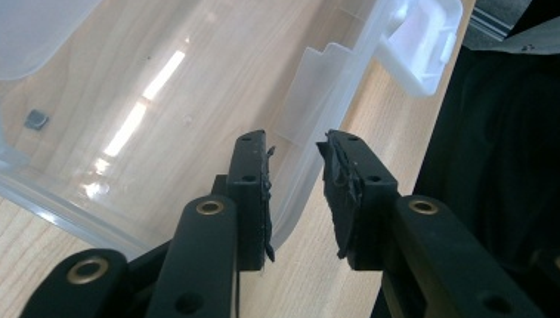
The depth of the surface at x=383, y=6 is 14.1 centimeters.
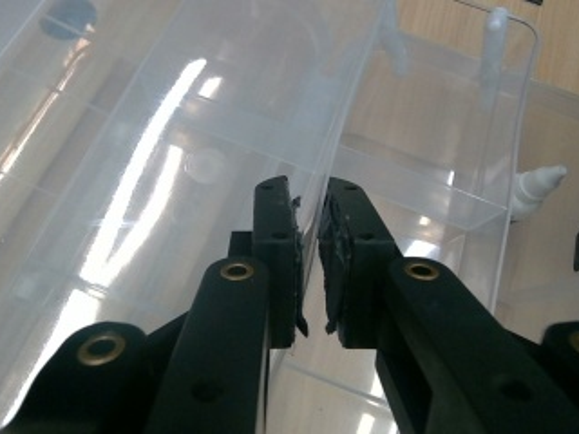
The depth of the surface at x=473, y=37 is 38.3 centimeters.
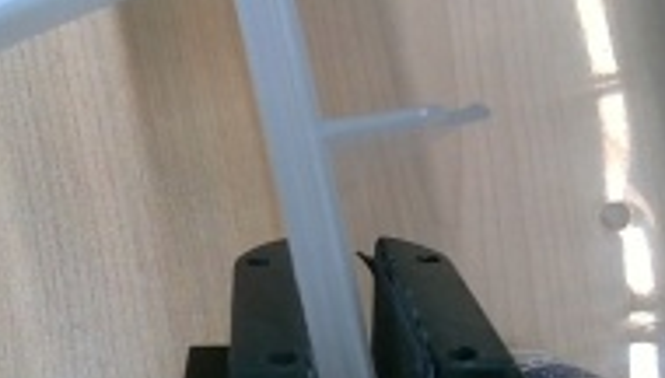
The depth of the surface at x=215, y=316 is 16.7 centimeters.
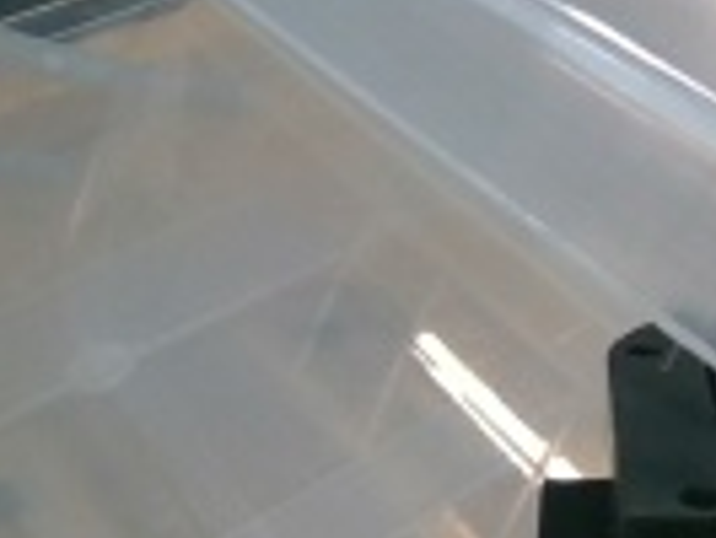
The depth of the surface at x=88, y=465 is 40.1 centimeters.
